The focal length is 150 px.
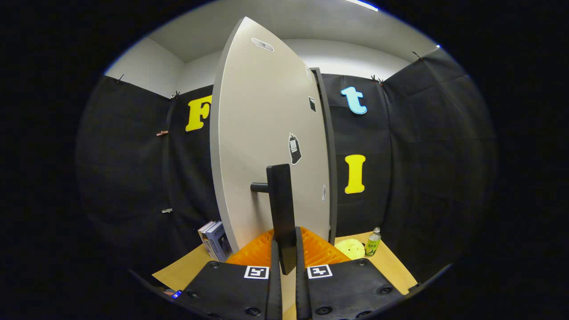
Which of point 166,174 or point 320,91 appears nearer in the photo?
point 320,91

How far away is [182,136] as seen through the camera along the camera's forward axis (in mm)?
883

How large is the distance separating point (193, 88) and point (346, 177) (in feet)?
4.99

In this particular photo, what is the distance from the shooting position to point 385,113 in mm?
896

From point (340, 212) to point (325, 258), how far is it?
0.98 meters

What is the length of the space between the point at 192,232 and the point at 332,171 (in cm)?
107.6

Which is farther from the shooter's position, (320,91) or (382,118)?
(382,118)

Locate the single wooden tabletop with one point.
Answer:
[186, 267]

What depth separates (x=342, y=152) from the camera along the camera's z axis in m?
0.93

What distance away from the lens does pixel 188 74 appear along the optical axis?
3.250 ft

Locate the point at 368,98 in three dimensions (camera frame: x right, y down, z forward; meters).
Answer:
(0.639, -0.552, 0.906)

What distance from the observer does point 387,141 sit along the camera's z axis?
2.923 feet

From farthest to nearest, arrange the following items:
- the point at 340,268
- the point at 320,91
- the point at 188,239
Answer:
the point at 188,239 > the point at 320,91 > the point at 340,268

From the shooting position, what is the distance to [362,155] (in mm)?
918

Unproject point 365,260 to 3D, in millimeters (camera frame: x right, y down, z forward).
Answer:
(49, 69, 58)

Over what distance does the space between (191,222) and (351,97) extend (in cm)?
156.4

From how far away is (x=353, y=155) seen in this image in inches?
36.43

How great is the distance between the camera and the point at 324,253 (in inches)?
3.27
